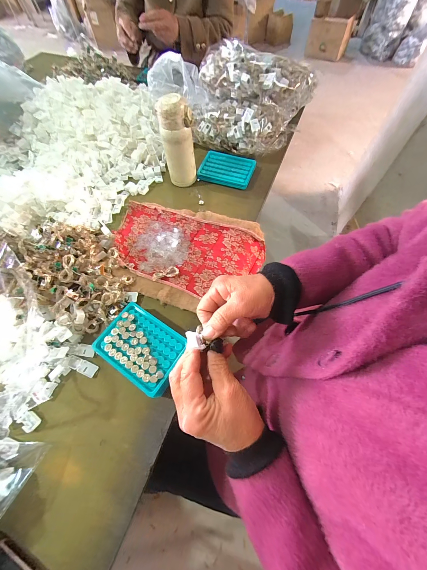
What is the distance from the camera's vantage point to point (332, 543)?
0.184 m

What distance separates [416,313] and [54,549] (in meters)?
0.465

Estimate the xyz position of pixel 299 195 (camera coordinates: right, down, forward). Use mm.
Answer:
(584, -606, 1488)

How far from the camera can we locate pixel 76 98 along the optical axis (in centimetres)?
56.4

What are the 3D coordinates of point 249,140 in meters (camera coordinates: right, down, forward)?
(0.091, -0.365, 0.553)

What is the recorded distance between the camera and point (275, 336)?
411mm

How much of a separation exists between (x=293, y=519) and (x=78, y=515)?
272 millimetres

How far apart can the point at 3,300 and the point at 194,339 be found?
355 millimetres

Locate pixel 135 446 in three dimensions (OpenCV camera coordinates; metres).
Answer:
(-0.111, 0.230, 0.313)

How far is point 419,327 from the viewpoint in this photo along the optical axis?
0.514 feet

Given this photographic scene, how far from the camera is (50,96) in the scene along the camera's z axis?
0.576 meters

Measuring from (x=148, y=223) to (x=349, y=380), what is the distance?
0.462m

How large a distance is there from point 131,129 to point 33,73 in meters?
0.828

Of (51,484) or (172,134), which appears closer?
(51,484)

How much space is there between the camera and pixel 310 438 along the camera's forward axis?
20.0 centimetres

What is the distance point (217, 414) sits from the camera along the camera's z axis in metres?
0.217

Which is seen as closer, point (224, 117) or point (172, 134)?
point (172, 134)

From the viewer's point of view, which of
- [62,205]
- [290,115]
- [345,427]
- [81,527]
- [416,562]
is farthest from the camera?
[290,115]

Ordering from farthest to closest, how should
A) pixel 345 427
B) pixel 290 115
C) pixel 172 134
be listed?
pixel 290 115
pixel 172 134
pixel 345 427

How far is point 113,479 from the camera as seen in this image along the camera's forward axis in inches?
11.62

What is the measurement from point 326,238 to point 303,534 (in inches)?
55.10

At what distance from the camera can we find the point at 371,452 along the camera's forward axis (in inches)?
6.45
